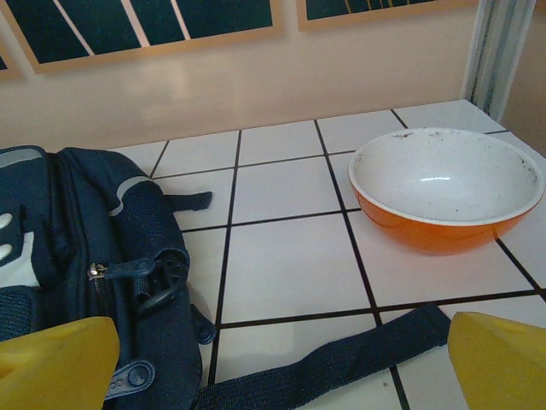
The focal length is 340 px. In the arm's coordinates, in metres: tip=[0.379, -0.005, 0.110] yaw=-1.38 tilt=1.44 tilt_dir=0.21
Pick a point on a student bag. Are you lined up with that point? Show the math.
Student bag: at (77, 222)
Where the gripper would land if lowered vertically: below the picture
Gap right in the picture ≈ -0.153 m
Gap up in the picture ≈ 0.136 m
Picture right, in the arm's axes = (cos(yaw), sin(yaw)) = (cos(-1.38), sin(-1.38)) = (0.190, -0.982)
Picture up, in the arm's axes = (-sin(yaw), cos(yaw)) = (0.982, 0.190)
Move = gap right · picture right + gap up · picture up = -0.153 · (0.190, -0.982) + 0.136 · (0.982, 0.190) = (0.104, 0.176) m
Target = tip + move = (0.379, -0.005) + (0.104, 0.176) = (0.483, 0.171) m
Distance to move = √(0.104² + 0.176²) = 0.204 m
Lined up (within 0.02 m)? 0.204 ≥ 0.02, so no
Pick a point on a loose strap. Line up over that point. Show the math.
Loose strap: at (328, 363)
Where the gripper would land if lowered vertically: below the picture
Gap right in the picture ≈ 0.014 m
Gap up in the picture ≈ 0.043 m
Picture right, in the arm's axes = (cos(yaw), sin(yaw)) = (cos(-1.38), sin(-1.38)) = (0.190, -0.982)
Picture up, in the arm's axes = (-sin(yaw), cos(yaw)) = (0.982, 0.190)
Move = gap right · picture right + gap up · picture up = 0.014 · (0.190, -0.982) + 0.043 · (0.982, 0.190) = (0.045, -0.006) m
Target = tip + move = (0.379, -0.005) + (0.045, -0.006) = (0.424, -0.011) m
Distance to move = √(0.045² + (-0.006)²) = 0.045 m
Lined up already (within 0.02 m)? 0.045 ≥ 0.02, so no
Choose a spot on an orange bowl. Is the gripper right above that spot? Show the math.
Orange bowl: at (443, 184)
Where the gripper would land if lowered vertically: below the picture
Gap right in the picture ≈ 0.120 m
Gap up in the picture ≈ 0.166 m
Picture right, in the arm's axes = (cos(yaw), sin(yaw)) = (cos(-1.38), sin(-1.38)) = (0.190, -0.982)
Picture up, in the arm's axes = (-sin(yaw), cos(yaw)) = (0.982, 0.190)
Move = gap right · picture right + gap up · picture up = 0.120 · (0.190, -0.982) + 0.166 · (0.982, 0.190) = (0.186, -0.086) m
Target = tip + move = (0.379, -0.005) + (0.186, -0.086) = (0.565, -0.091) m
Distance to move = √(0.186² + (-0.086)²) = 0.205 m
Lined up (within 0.02 m)? 0.205 ≥ 0.02, so no
